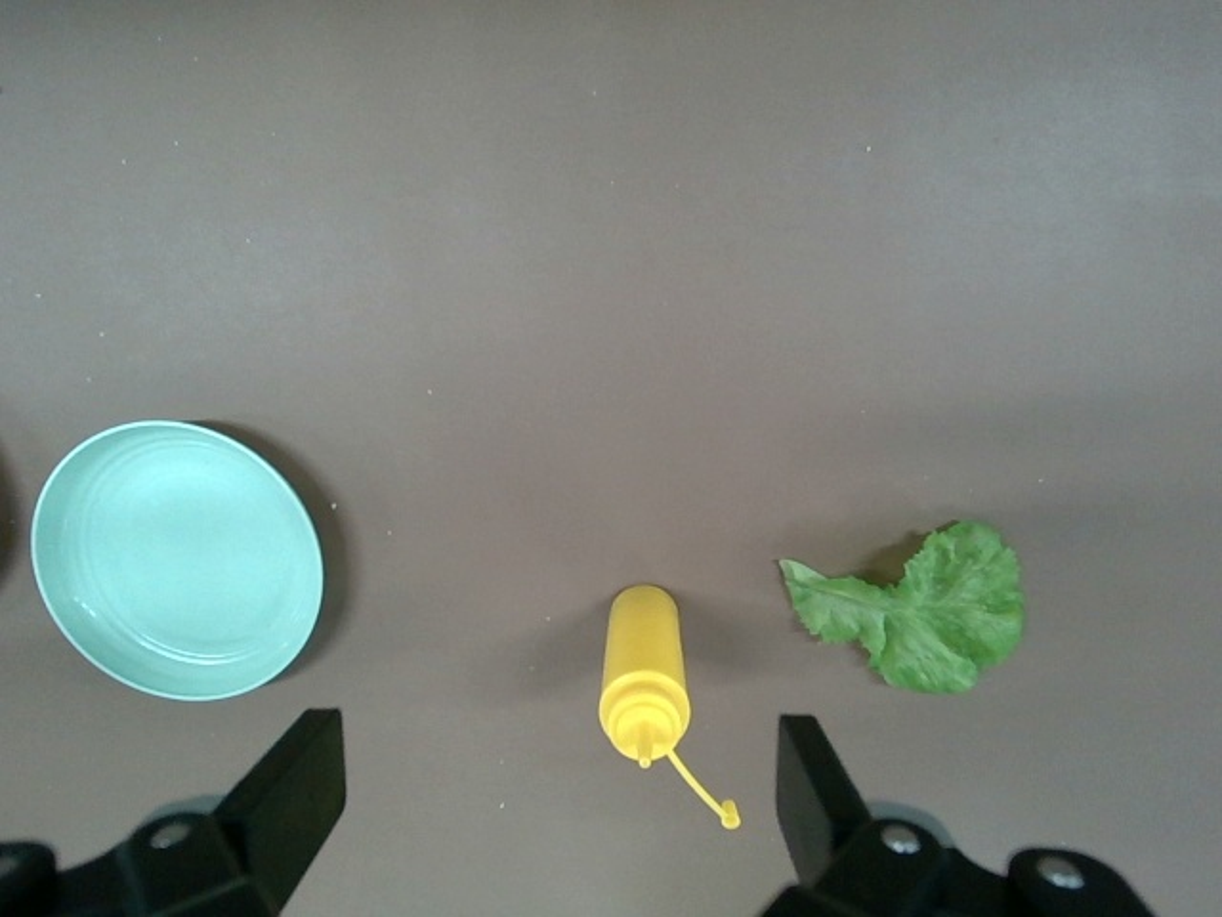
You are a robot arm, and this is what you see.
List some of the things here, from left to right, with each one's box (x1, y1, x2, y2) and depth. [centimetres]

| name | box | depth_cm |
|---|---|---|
| turquoise plate | [32, 422, 323, 701] | 51.6 |
| yellow squeeze bottle | [600, 585, 741, 829] | 36.8 |
| green lettuce leaf | [779, 522, 1023, 693] | 49.8 |

